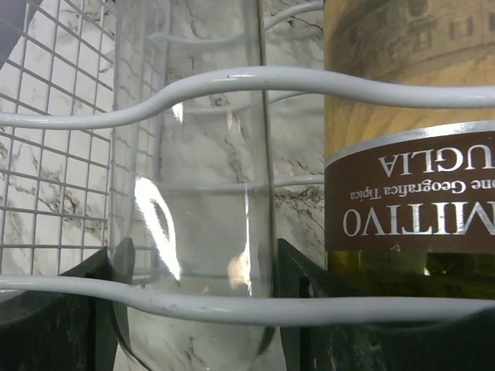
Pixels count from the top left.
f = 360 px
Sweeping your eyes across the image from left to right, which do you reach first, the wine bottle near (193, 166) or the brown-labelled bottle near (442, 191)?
the wine bottle
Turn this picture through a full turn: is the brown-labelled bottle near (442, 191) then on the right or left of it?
right
